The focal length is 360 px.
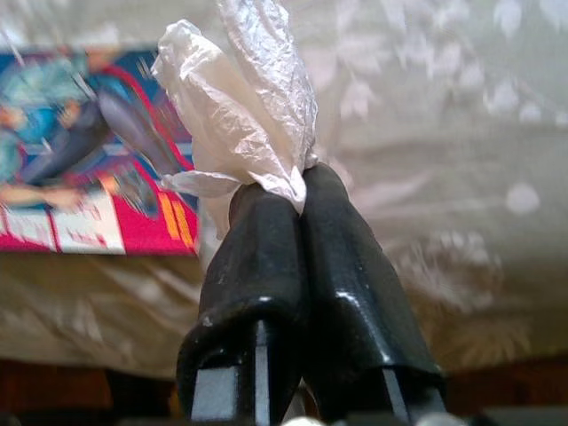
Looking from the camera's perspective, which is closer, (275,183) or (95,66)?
(275,183)

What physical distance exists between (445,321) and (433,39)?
0.699ft

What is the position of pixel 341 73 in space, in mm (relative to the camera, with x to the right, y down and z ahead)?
(42, -100, 259)

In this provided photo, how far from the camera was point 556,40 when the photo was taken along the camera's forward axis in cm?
25.9

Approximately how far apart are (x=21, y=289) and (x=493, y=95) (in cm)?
37.1

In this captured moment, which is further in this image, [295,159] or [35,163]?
[35,163]

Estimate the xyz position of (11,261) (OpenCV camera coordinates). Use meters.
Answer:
(-0.192, 0.035, 0.252)

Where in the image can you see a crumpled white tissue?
(240, 106)

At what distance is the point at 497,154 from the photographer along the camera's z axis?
0.824ft

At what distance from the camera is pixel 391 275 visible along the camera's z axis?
0.065m

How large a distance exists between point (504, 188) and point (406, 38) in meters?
0.129

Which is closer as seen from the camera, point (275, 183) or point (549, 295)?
point (275, 183)

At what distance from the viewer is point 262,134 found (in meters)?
0.081

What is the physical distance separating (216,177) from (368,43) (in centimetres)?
22.3

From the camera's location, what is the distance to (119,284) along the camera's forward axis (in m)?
0.258

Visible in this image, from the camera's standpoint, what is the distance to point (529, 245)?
25.7 cm

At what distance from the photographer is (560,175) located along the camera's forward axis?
0.817 feet

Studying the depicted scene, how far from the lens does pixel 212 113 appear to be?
86 millimetres
